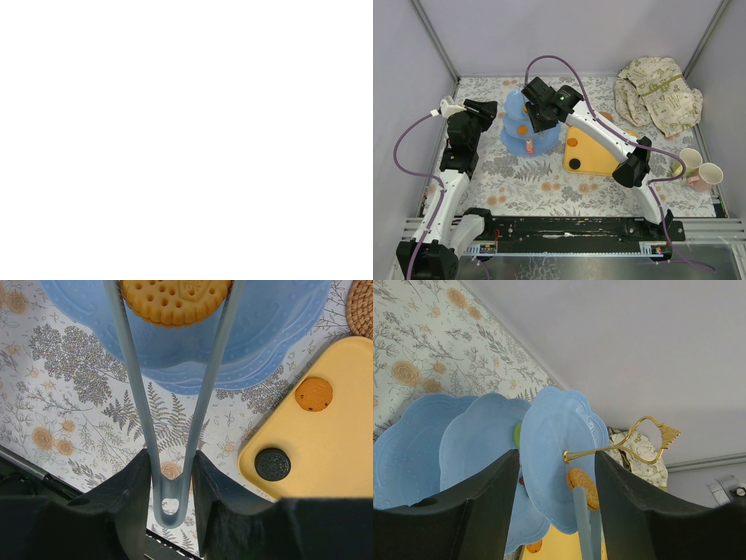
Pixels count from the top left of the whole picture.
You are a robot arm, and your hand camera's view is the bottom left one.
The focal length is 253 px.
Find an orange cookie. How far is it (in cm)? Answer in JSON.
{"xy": [314, 394], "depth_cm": 30.7}
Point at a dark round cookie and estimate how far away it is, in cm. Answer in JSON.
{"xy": [272, 464], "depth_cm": 33.5}
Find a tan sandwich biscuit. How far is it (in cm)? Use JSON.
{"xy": [174, 301], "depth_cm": 9.8}
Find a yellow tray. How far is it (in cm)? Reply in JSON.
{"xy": [366, 437], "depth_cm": 31.5}
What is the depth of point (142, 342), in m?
0.125
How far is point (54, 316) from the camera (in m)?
0.347
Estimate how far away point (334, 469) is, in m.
0.334
